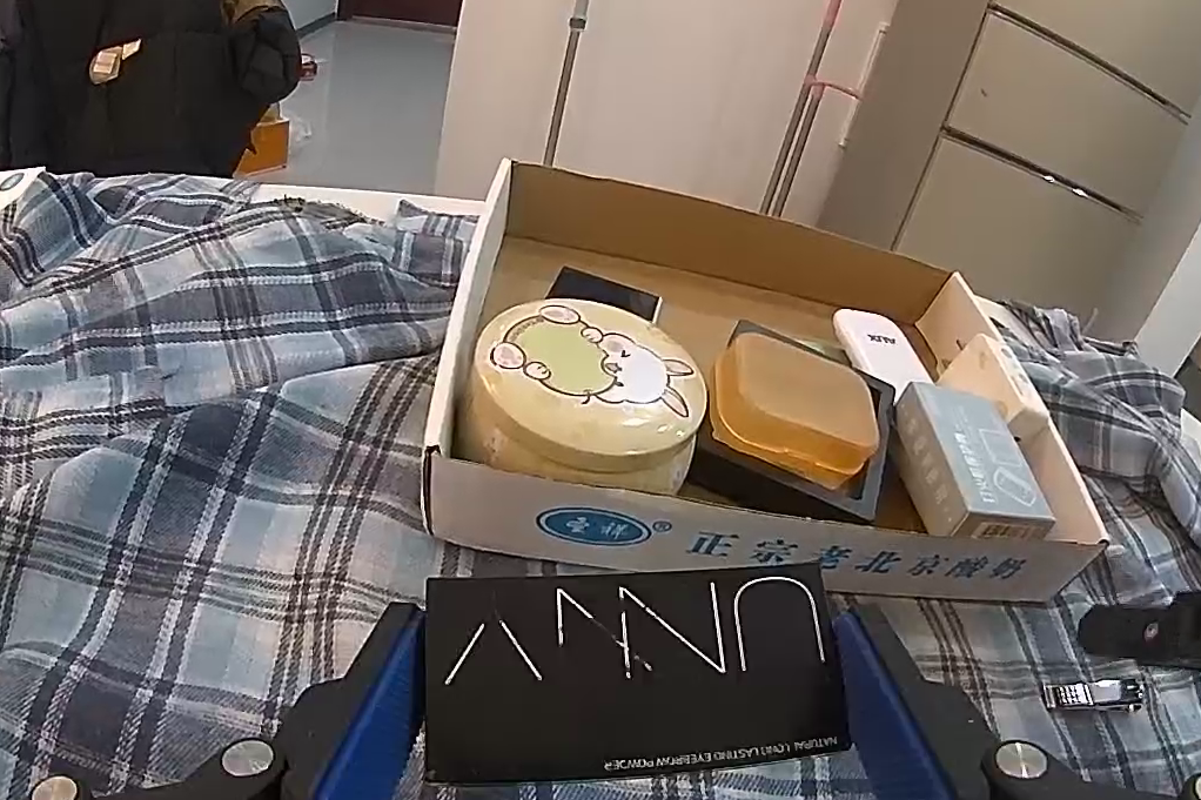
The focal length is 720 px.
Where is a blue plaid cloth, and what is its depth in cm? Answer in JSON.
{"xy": [107, 478], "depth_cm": 16.9}
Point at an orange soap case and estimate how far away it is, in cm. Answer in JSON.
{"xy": [793, 402], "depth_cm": 23.5}
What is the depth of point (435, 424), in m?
0.184
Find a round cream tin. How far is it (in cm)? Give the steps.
Position in the image: (579, 395)
Edges: (471, 372), (706, 413)
Apparent size = √((706 − 471)² + (413 − 372)²) = 239 px
Physical size ≈ 6.7 cm
Depth = focal length × physical size ÷ apparent size = 720 × 6.7 ÷ 239 = 20.2 cm
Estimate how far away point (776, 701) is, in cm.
11.1
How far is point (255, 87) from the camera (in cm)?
111.3
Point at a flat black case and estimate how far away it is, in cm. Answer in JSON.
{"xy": [631, 672], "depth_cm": 10.9}
